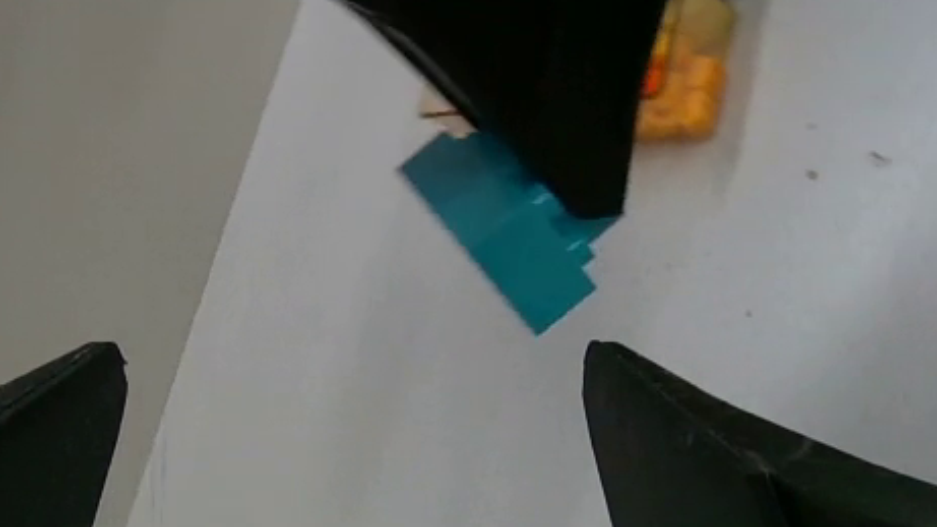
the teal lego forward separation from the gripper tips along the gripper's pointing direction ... 3.6cm.
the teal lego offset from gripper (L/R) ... 4.1cm to the right.
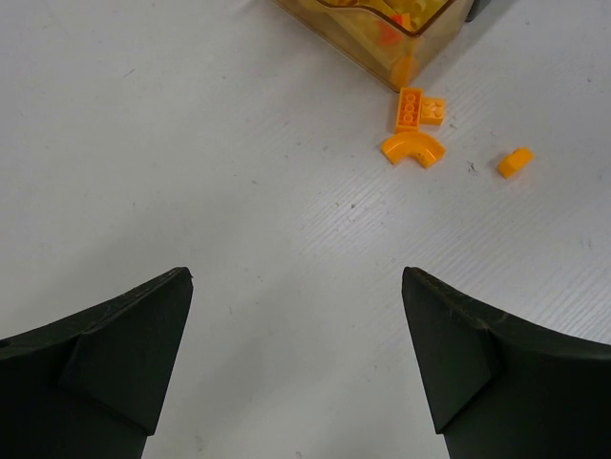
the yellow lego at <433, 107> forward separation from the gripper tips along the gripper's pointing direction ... 15.5cm.
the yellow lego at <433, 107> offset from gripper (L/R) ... 9.6cm to the right.
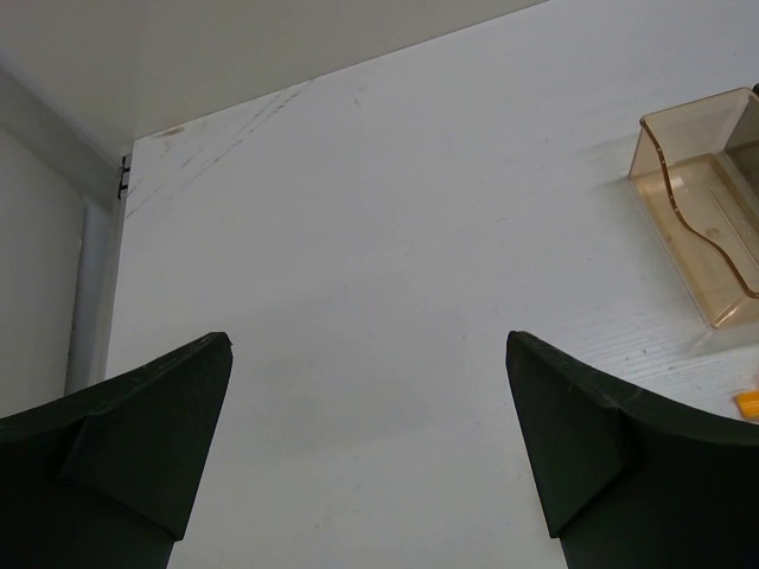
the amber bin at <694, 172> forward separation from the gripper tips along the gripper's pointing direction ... 24.0cm.
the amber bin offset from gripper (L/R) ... 27.0cm to the right.
